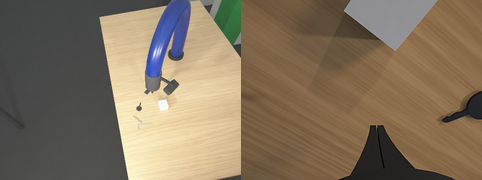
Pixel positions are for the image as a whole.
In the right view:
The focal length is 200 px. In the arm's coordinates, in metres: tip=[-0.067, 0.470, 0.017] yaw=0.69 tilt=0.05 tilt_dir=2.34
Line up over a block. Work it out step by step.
Block: pixel (390, 17)
Going straight down, the gripper lands at: (372, 98)
Offset right in the picture ≈ 0.007 m
Offset up in the picture ≈ 0.067 m
Picture right, in the arm's axes = (cos(yaw), sin(yaw)) = (cos(0.69), sin(0.69)) = (0.771, 0.637)
Picture up, in the arm's axes = (-sin(yaw), cos(yaw)) = (-0.637, 0.771)
Move = offset right × picture right + offset up × picture up = 0.007 × (0.771, 0.637) + 0.067 × (-0.637, 0.771) = (-0.037, 0.056) m
Goal = tip + move = (-0.067, 0.470) + (-0.037, 0.056) = (-0.104, 0.526) m
Distance to move = √((-0.037)² + 0.056²) = 0.067 m
Lined up already (within 0.02 m)? 0.067 ≥ 0.02, so no
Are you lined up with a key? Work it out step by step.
Key: pixel (478, 106)
Going straight down, the gripper lands at: (372, 98)
Offset right in the picture ≈ 0.090 m
Offset up in the picture ≈ -0.008 m
Picture right, in the arm's axes = (cos(yaw), sin(yaw)) = (cos(0.69), sin(0.69)) = (0.771, 0.637)
Picture up, in the arm's axes = (-sin(yaw), cos(yaw)) = (-0.637, 0.771)
Move = offset right × picture right + offset up × picture up = 0.090 × (0.771, 0.637) + (-0.008) × (-0.637, 0.771) = (0.074, 0.051) m
Goal = tip + move = (-0.067, 0.470) + (0.074, 0.051) = (0.007, 0.521) m
Distance to move = √(0.074² + 0.051²) = 0.090 m
Lined up (within 0.02 m)? 0.090 ≥ 0.02, so no
